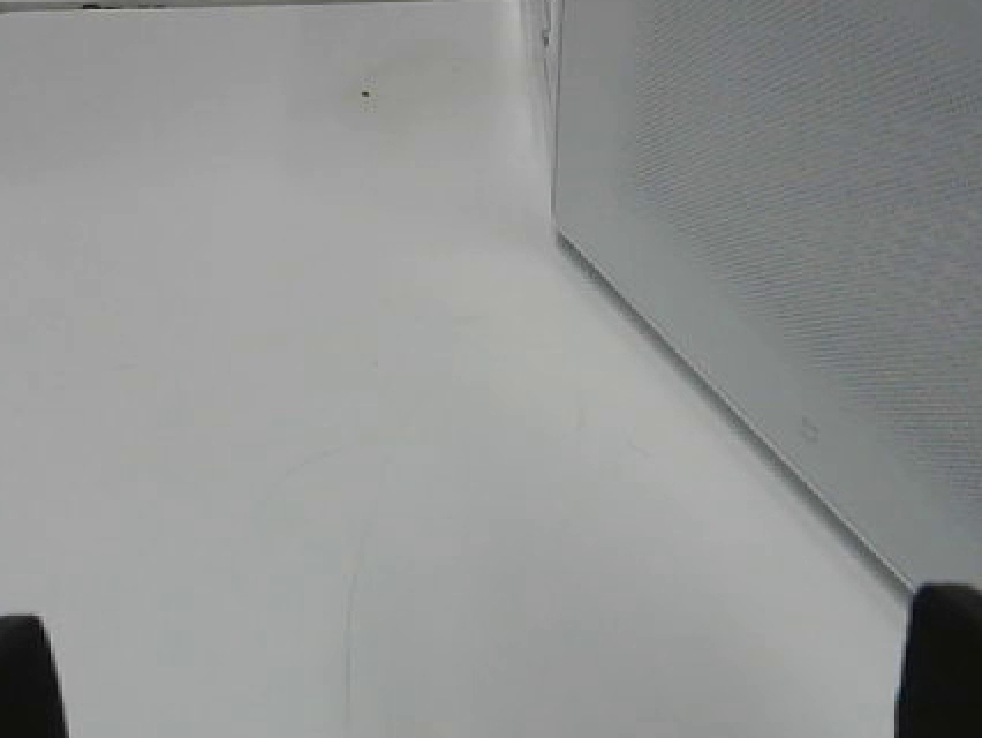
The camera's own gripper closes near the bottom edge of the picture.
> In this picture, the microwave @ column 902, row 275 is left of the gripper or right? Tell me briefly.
Right, no doubt.
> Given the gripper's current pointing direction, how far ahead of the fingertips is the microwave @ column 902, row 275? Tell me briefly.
23.7 centimeters in the pointing direction.
